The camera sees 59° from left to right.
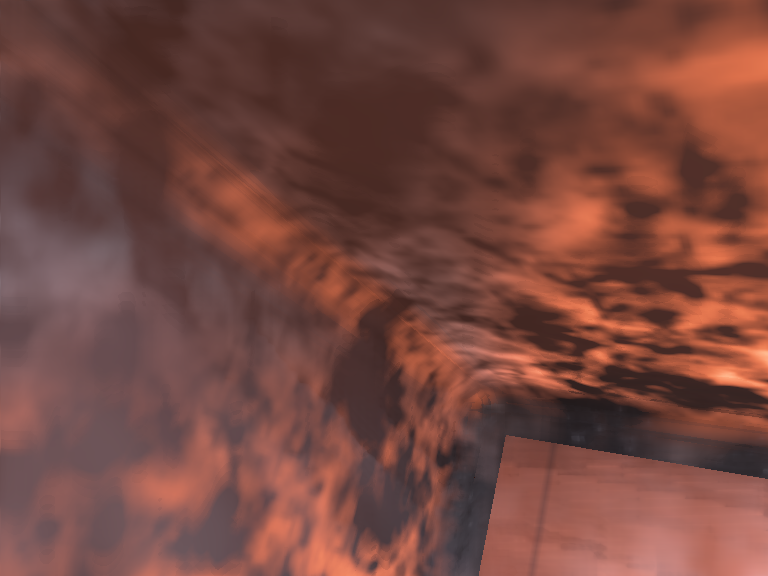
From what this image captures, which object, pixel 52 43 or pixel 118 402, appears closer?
pixel 52 43

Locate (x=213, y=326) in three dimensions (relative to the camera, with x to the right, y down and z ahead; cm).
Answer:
(-8.1, 1.8, 31.9)

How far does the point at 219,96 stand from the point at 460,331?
24.4 cm

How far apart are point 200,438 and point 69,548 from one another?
2.84 inches

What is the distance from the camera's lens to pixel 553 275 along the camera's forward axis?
0.325 m

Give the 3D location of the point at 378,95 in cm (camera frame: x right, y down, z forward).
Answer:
(-0.2, -6.5, 22.7)

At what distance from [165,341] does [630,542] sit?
0.363 meters

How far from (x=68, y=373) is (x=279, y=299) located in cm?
12.3

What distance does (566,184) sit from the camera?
0.813ft

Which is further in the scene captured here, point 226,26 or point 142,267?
point 142,267

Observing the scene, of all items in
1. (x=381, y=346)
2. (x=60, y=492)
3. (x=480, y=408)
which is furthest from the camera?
(x=480, y=408)

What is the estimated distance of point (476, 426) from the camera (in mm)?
559

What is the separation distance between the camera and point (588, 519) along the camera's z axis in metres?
0.499

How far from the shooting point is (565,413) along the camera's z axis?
1.738ft

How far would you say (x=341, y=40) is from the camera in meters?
0.205

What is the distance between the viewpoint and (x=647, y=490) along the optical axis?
1.603 feet

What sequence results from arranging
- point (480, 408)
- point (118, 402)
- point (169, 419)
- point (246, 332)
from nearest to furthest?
point (118, 402)
point (169, 419)
point (246, 332)
point (480, 408)

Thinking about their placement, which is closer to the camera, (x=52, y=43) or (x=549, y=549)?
(x=52, y=43)

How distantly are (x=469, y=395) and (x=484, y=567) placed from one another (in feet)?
0.431

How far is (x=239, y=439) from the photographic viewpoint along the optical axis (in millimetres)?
338

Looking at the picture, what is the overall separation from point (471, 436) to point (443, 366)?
0.088m

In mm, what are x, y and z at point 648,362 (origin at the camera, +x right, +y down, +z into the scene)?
(159, 45, 406)

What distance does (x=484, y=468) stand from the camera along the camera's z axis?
1.800ft
